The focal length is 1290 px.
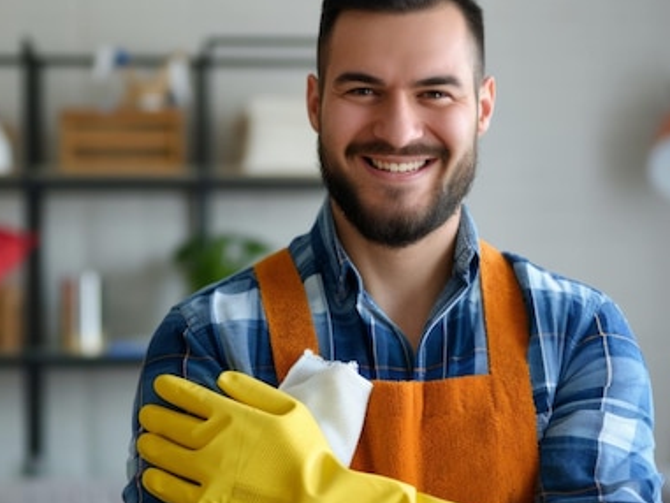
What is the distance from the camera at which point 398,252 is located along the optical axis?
4.28 feet

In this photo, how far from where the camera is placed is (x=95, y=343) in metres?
3.96

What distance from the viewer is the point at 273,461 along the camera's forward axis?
3.70 feet

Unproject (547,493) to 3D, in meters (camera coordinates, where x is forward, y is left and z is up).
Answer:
(1.22, -0.20, -0.23)

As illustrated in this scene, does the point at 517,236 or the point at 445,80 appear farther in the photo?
the point at 517,236

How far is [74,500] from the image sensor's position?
310 centimetres

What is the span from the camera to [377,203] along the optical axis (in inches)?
49.7

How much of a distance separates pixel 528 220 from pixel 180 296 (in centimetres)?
118

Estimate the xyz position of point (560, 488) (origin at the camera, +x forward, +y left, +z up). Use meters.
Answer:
(1.22, -0.21, -0.22)

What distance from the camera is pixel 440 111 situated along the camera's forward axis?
4.12 feet

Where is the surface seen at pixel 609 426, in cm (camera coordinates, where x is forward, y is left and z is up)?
(123, -26, -17)

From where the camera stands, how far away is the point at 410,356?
1283 mm

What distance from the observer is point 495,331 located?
1.29 m

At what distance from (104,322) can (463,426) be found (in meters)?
3.04

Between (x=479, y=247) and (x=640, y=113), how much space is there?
10.4 feet

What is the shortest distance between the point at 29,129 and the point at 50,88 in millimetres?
153

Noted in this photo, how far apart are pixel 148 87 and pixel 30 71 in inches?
18.5

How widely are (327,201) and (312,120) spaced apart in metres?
0.09

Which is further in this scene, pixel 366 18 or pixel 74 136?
pixel 74 136

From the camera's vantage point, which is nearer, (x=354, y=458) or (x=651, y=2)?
(x=354, y=458)

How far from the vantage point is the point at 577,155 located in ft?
14.2
